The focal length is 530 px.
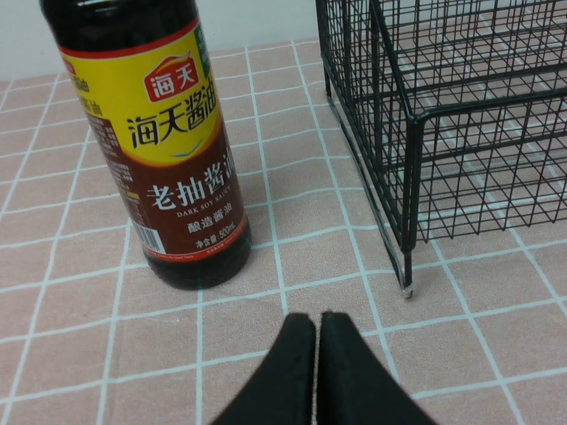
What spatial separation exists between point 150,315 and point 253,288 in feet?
0.199

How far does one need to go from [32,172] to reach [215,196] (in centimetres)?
22.7

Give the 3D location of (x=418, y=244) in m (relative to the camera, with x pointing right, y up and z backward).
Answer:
(0.083, -0.020, -0.326)

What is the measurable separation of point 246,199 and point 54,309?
141mm

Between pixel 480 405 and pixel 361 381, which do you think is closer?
pixel 361 381

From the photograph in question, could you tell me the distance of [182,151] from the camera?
0.838ft

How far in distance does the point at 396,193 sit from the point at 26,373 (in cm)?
22.3

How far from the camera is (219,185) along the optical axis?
284 millimetres

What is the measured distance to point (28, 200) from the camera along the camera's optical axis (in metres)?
0.410

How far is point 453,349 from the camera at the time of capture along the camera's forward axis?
0.269m

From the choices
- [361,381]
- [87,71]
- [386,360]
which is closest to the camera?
[361,381]

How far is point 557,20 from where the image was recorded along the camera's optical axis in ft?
1.750

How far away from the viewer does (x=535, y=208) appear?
33.9 centimetres

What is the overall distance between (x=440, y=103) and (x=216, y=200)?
0.242 m

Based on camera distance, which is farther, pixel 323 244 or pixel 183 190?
pixel 323 244

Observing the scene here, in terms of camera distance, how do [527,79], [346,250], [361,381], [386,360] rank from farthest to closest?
[527,79] > [346,250] > [386,360] > [361,381]

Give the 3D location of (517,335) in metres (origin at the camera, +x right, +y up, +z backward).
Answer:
(0.120, -0.064, -0.271)

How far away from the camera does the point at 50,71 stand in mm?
572

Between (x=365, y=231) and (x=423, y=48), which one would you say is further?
(x=423, y=48)

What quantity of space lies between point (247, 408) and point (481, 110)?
0.570 ft

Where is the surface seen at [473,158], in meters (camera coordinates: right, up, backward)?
(0.138, 0.039, -0.382)

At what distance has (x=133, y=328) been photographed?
0.305m

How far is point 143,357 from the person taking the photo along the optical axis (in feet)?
0.949
